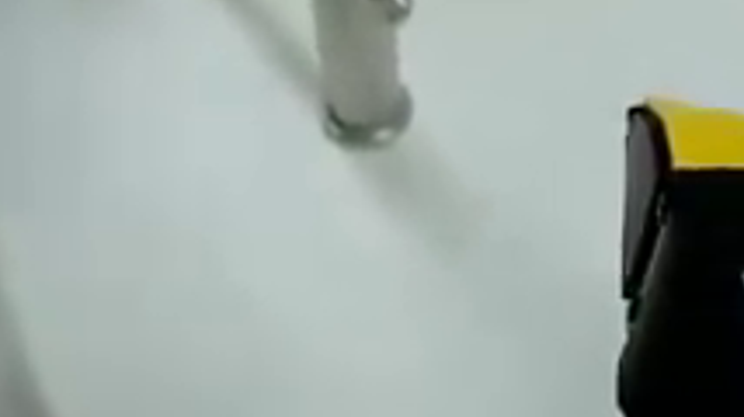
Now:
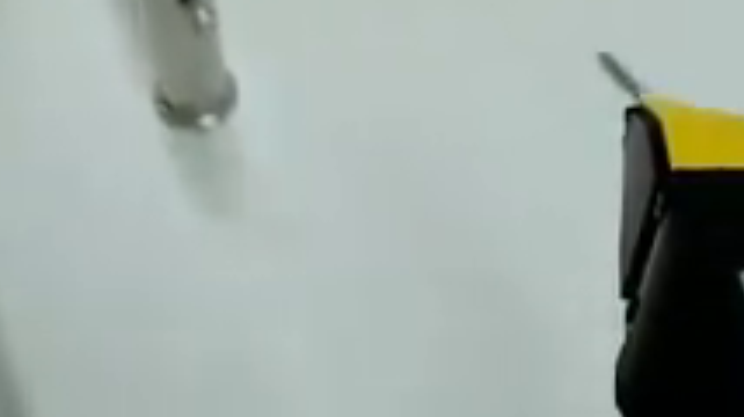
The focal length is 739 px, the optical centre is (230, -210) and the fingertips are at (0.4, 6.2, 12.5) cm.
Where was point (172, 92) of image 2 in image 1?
[344, 108]
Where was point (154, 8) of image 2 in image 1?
[332, 12]
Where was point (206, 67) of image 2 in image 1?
[383, 77]
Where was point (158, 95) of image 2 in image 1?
[327, 114]
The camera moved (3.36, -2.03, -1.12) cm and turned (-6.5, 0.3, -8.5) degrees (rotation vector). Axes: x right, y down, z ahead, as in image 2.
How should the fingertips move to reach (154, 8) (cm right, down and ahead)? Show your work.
Same point in image 1: (332, 12)
Lens distortion: small
Without the rotation = (332, 12) rotated by (6.5, -0.3, 8.5) degrees = (298, -65)
Parallax in x = 298 - 154 = 144 px
Pixels from centre = 298 - 230 = 68 px
Depth = (focal length · move right - pixels from centre · move ahead) / parallax = (739 · 3.36 - 68 · (-1.12)) / 144 = (2483.04 - (-76.16)) / 144 = 2559.2 / 144 = 17.8 cm
Right of the camera ≈ -1.9 cm
Down from the camera ≈ 5.5 cm
From the fingertips = (right, down, depth) - fingertips = (-1.9, 5.5, 17.8) - (0.4, 6.2, 12.5) = (-2.3, -0.7, 5.3) cm
If I closed now, would that point be between the fingertips? no
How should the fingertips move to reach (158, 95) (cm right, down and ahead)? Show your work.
Same point in image 1: (327, 114)
Lens distortion: large, but it mostly cancels out here
Without the rotation = (327, 114) rotated by (6.5, -0.3, 8.5) degrees = (278, 28)
Parallax in x = 278 - 158 = 120 px
Pixels from centre = 278 - 230 = 48 px
Depth = (focal length · move right - pixels from centre · move ahead) / parallax = (739 · 3.36 - 48 · (-1.12)) / 120 = (2483.04 - (-53.76)) / 120 = 2536.8 / 120 = 21.1 cm
Right of the camera ≈ -2.2 cm
Down from the camera ≈ 9.3 cm
From the fingertips = (right, down, depth) - fingertips = (-2.2, 9.3, 21.1) - (0.4, 6.2, 12.5) = (-2.6, 3.1, 8.6) cm
If I closed now, would that point be between the fingertips? no
